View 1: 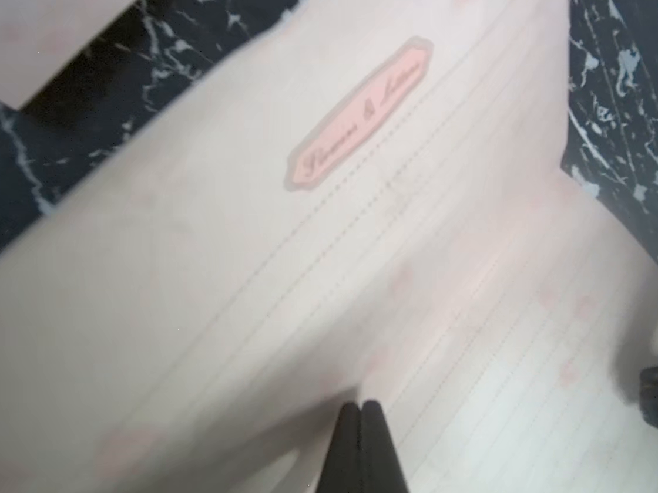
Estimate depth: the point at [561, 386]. 12.1 cm
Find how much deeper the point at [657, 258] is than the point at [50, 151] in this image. 3.0 cm
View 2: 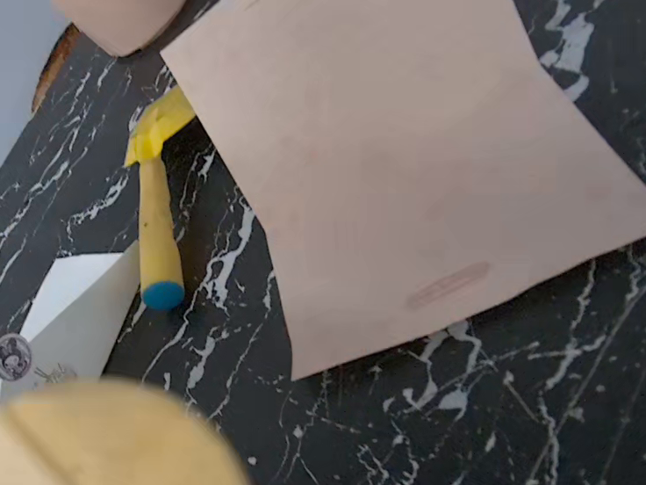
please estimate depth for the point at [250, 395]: 28.2 cm
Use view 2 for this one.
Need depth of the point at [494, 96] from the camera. 31.6 cm
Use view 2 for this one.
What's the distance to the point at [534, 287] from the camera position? 25.6 cm
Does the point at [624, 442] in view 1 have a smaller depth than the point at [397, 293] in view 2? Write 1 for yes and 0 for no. 1
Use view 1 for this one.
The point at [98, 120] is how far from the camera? 11.4 cm
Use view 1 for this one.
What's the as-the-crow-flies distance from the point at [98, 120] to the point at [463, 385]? 12.5 cm
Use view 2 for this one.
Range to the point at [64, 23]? 71.4 cm
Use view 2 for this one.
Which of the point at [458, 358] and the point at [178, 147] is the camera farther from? the point at [178, 147]
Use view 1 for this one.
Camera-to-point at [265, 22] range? 12.1 cm
